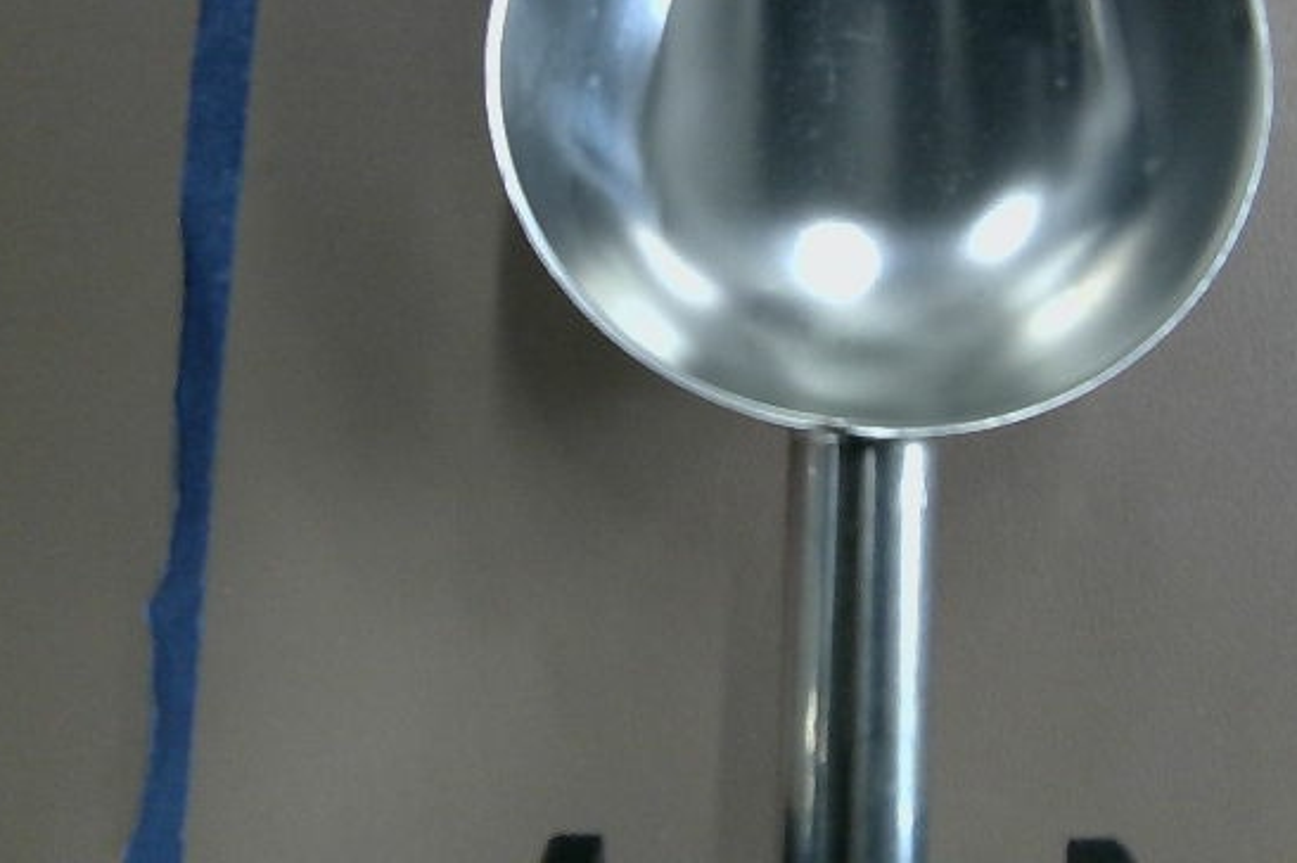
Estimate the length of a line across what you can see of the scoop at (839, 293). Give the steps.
True size ≈ 8.3 cm
Endpoints: (570, 293), (1200, 293)
Apparent size = 1200 - 570 = 630 px
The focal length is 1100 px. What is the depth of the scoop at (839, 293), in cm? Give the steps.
Depth = focal length · true size / apparent size = 1100 · 8.3 / 630 = 14.5 cm
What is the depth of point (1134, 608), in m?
0.183
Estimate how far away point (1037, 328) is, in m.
0.147
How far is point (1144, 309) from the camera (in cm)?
14.6
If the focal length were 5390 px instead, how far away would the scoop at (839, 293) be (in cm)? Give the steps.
Depth = focal length · true size / apparent size = 5390 · 8.3 / 630 = 71.0 cm
